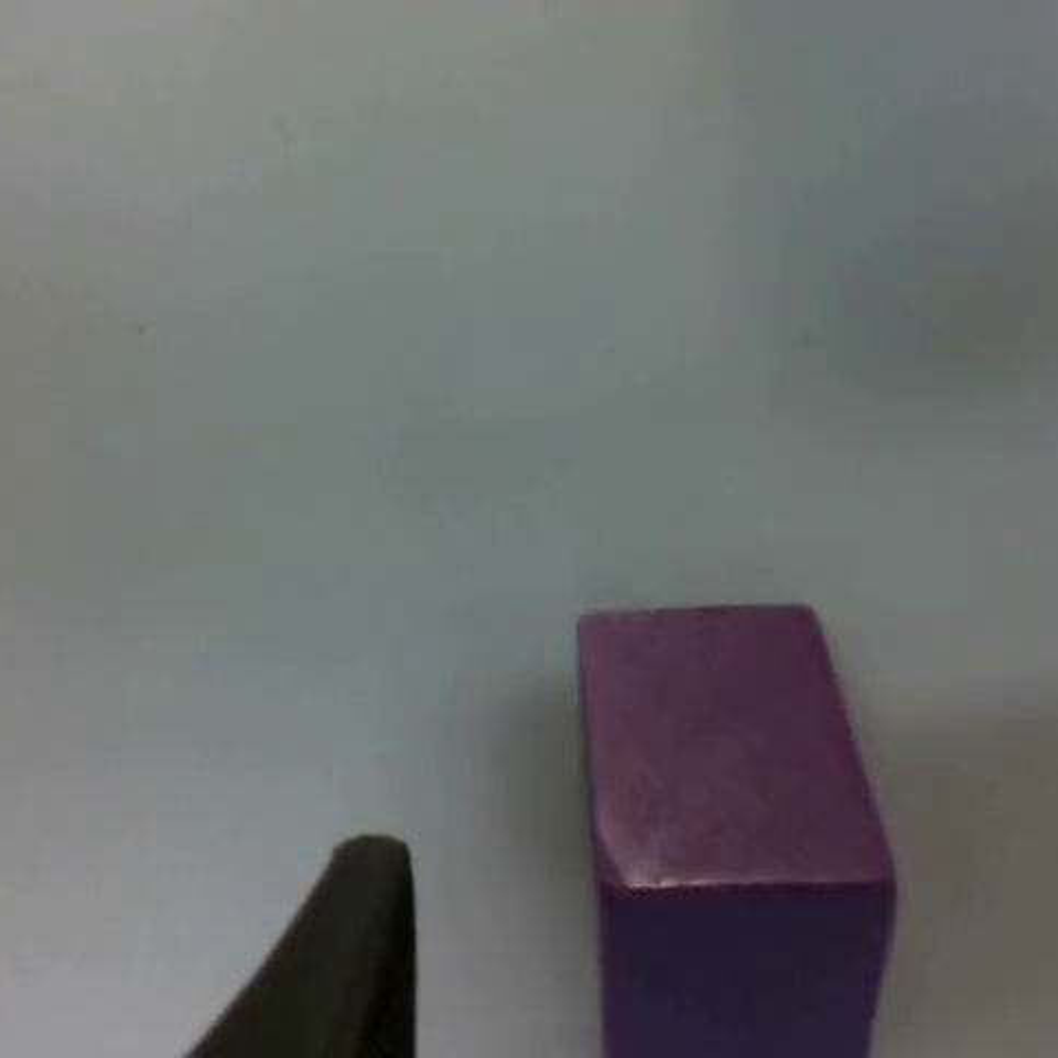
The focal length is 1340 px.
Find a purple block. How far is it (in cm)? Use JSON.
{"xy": [746, 876], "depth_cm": 12.6}
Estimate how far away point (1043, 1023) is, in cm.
15.2
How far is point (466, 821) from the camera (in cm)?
15.8
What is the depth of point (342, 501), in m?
0.16
